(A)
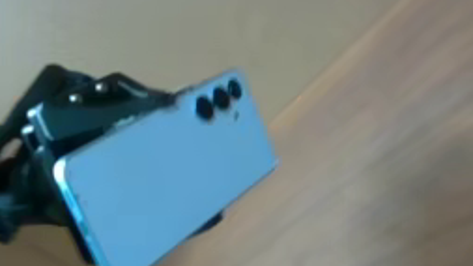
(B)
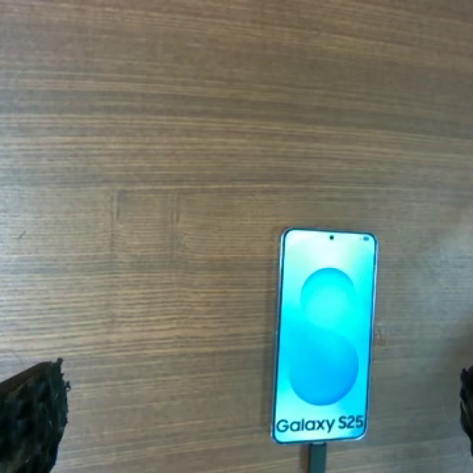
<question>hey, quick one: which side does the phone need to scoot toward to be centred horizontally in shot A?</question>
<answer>Right</answer>
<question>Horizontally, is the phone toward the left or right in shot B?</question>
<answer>Right</answer>
